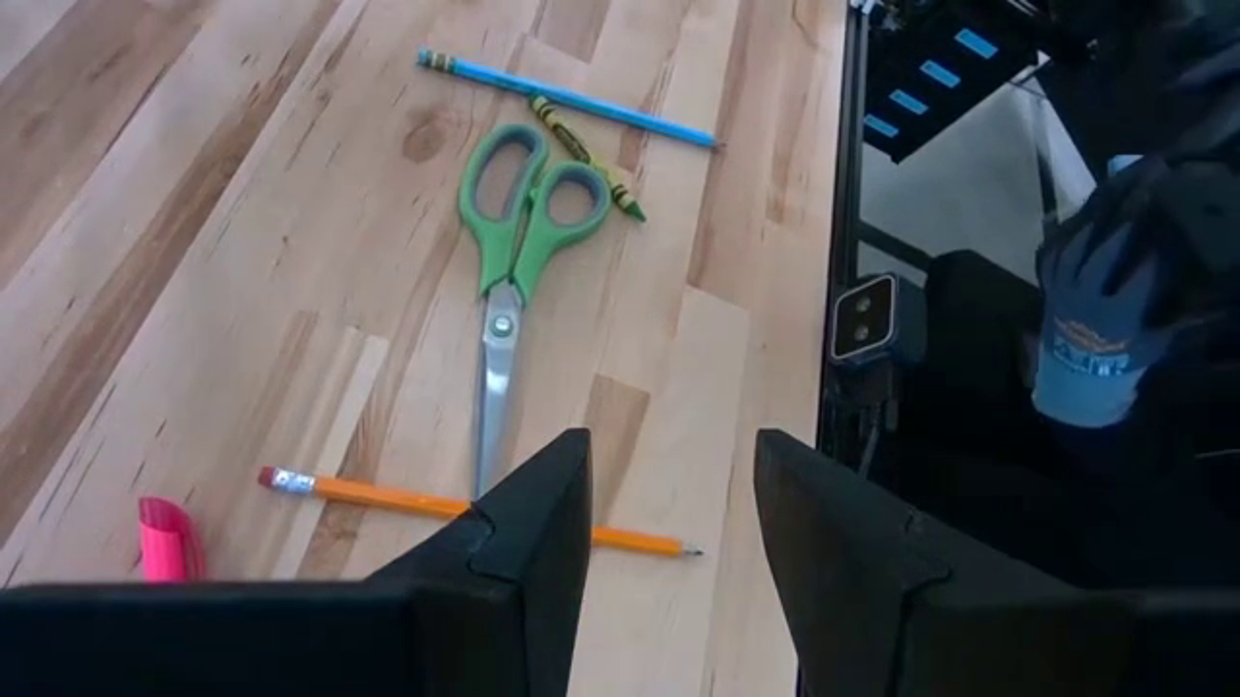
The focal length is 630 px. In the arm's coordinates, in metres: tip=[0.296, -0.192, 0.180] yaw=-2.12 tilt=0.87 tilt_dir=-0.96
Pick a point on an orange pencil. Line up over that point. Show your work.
Orange pencil: pixel (338, 490)
Where the gripper would land: (466, 564)
Error right in the image ≈ -0.054 m
Error up in the image ≈ 0.025 m
Image right, in the arm's axes = (cos(yaw), sin(yaw)) = (cos(-2.12), sin(-2.12)) = (-0.522, -0.853)
Image up, in the arm's axes = (-sin(yaw), cos(yaw)) = (0.853, -0.522)
Move = error right × image right + error up × image up = -0.054 × (-0.522, -0.853) + 0.025 × (0.853, -0.522) = (0.050, 0.033) m
New position = tip + move = (0.296, -0.192) + (0.050, 0.033) = (0.346, -0.159) m
Length of the move = √(0.050² + 0.033²) = 0.060 m
Lined up to begin with (within 0.02 m)? 0.060 ≥ 0.02, so no
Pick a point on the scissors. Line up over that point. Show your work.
Scissors: pixel (518, 252)
Where the gripper would land: (466, 564)
Error right in the image ≈ 0.008 m
Error up in the image ≈ 0.147 m
Image right, in the arm's axes = (cos(yaw), sin(yaw)) = (cos(-2.12), sin(-2.12)) = (-0.522, -0.853)
Image up, in the arm's axes = (-sin(yaw), cos(yaw)) = (0.853, -0.522)
Move = error right × image right + error up × image up = 0.008 × (-0.522, -0.853) + 0.147 × (0.853, -0.522) = (0.121, -0.084) m
New position = tip + move = (0.296, -0.192) + (0.121, -0.084) = (0.417, -0.276) m
Length of the move = √(0.121² + (-0.084)²) = 0.147 m
Lined up to begin with (within 0.02 m)? 0.147 ≥ 0.02, so no
